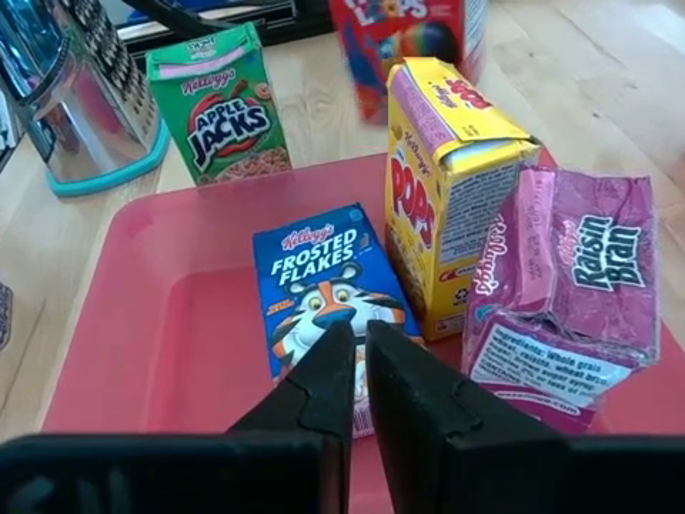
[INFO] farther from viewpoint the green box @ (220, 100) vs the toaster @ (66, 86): toaster
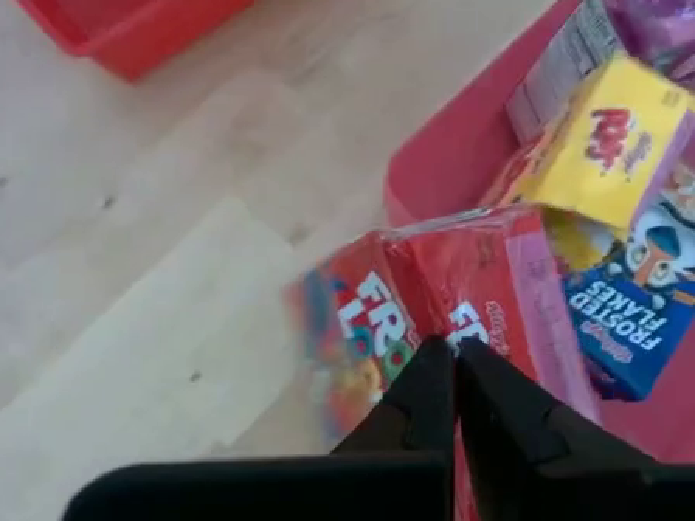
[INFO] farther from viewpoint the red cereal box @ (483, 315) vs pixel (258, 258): pixel (258, 258)
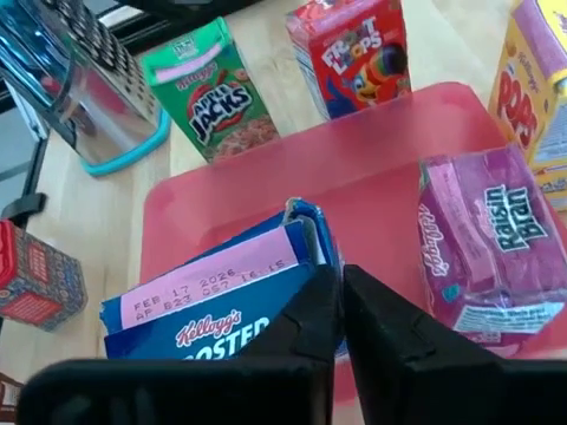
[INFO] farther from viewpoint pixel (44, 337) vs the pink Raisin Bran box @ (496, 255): pixel (44, 337)
